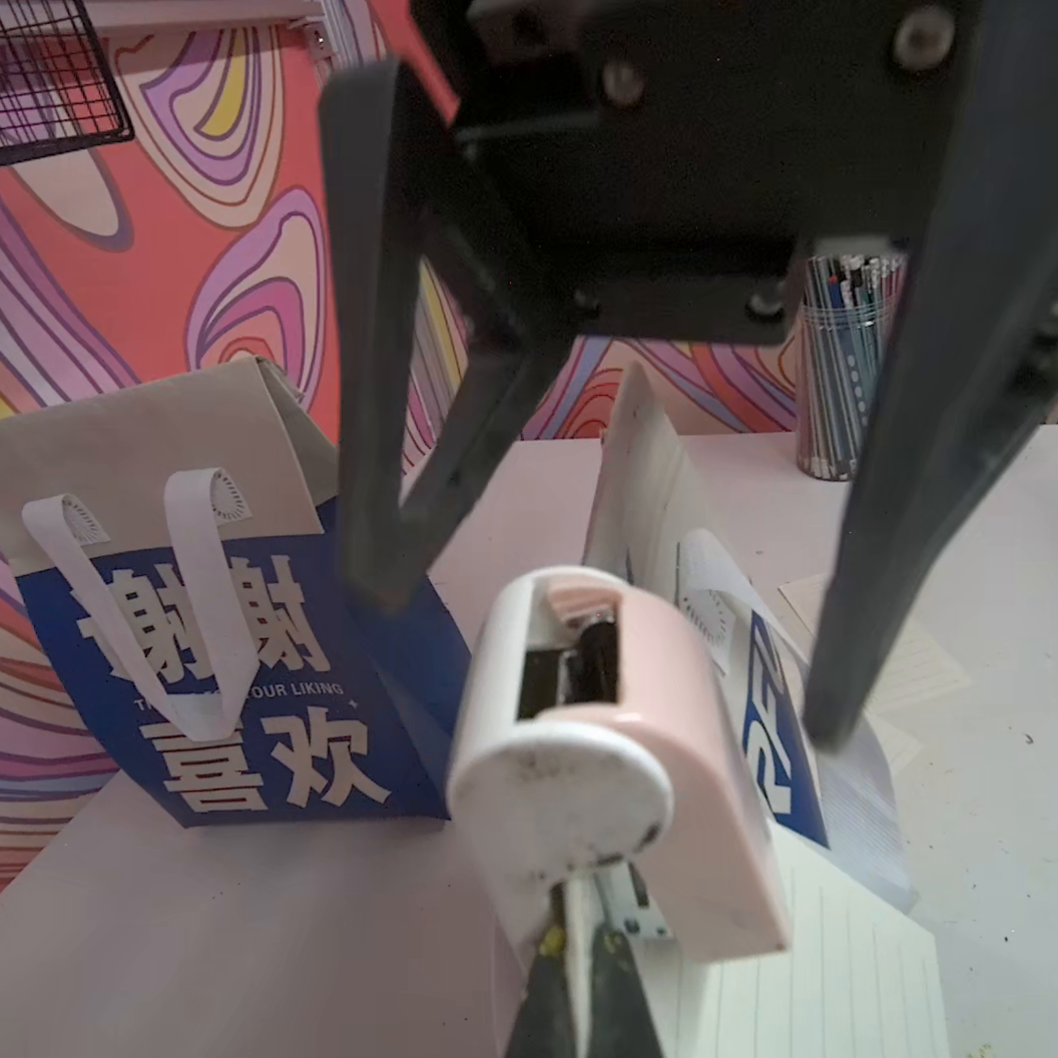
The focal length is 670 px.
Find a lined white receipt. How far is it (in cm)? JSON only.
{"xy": [805, 1038], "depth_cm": 13.3}
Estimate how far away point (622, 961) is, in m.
0.085
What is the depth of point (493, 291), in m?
0.132
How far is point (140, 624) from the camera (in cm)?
37.5
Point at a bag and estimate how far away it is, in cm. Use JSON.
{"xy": [263, 700], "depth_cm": 38.4}
